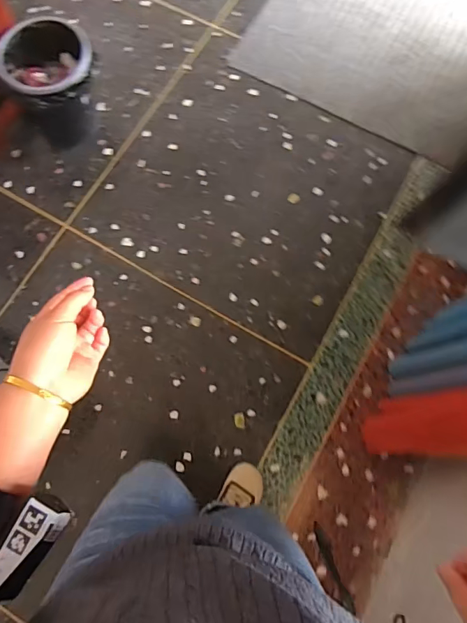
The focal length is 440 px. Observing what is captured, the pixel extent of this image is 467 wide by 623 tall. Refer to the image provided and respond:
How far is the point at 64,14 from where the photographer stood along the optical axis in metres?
1.486

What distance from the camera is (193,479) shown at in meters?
1.209

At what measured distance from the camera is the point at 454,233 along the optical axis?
0.362 m

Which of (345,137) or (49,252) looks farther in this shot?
(345,137)

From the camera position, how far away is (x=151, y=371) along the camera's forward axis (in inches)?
49.40

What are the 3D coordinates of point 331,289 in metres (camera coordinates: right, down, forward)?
(0.287, -0.069, 1.361)

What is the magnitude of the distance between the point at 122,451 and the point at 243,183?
88.4 centimetres

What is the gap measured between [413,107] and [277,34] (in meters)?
0.529

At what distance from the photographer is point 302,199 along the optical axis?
142.3 centimetres

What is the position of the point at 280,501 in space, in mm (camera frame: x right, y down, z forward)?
(121, 502, 1216)

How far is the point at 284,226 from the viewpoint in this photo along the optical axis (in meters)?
1.396

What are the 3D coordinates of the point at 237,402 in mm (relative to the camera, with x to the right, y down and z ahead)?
(7, 255, 1267)

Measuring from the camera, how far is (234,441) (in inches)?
49.09

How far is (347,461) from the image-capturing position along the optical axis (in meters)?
1.257

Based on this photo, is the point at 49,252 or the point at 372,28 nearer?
the point at 49,252

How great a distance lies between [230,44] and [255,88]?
209 millimetres

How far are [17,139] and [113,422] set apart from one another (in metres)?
0.956

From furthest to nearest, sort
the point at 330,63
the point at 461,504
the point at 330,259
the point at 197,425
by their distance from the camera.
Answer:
the point at 330,63, the point at 330,259, the point at 197,425, the point at 461,504

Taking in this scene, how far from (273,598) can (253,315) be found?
106.3 centimetres

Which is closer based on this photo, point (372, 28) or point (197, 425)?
point (197, 425)

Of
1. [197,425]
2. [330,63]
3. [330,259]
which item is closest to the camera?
[197,425]

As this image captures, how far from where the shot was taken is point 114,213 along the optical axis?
4.451 ft

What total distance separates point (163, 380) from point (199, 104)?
36.42 inches
